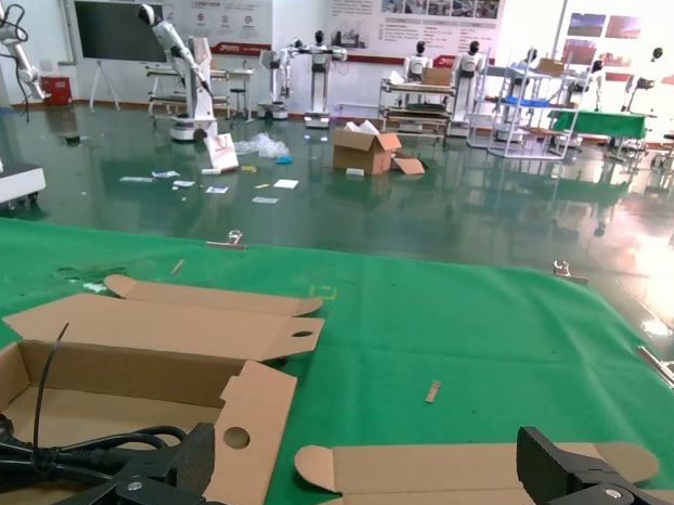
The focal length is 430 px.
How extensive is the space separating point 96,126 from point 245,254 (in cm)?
530.5

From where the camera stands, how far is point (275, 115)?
594.9 centimetres

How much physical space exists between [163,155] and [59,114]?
7.994ft

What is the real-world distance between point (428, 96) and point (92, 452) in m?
5.70

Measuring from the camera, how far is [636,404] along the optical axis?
0.45 metres

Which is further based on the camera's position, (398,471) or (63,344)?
(63,344)

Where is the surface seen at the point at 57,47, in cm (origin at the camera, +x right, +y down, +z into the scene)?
(-363.2, -267.5, 550.0)

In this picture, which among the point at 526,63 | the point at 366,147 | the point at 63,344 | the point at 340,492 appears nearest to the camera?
the point at 340,492

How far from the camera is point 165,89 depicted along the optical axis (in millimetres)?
5632

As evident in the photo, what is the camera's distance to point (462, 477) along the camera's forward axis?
1.152ft

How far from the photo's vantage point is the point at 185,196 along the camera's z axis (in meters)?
3.26

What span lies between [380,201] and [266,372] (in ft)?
10.45

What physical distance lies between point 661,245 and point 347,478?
11.319 ft

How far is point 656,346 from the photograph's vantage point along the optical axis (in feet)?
1.80

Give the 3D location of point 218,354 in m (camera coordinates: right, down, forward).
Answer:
(-0.113, 0.097, 0.402)

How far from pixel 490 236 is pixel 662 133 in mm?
3934

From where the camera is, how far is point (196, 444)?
13.6 centimetres

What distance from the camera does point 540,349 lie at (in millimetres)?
528

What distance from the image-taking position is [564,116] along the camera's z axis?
4.82 metres

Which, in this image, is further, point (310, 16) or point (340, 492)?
point (310, 16)

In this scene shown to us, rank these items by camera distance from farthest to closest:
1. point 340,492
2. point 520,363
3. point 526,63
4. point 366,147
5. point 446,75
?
point 446,75 → point 526,63 → point 366,147 → point 520,363 → point 340,492

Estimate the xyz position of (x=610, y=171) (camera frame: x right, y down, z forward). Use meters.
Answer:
(3.061, -0.905, 4.686)

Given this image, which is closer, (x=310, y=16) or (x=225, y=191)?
(x=225, y=191)
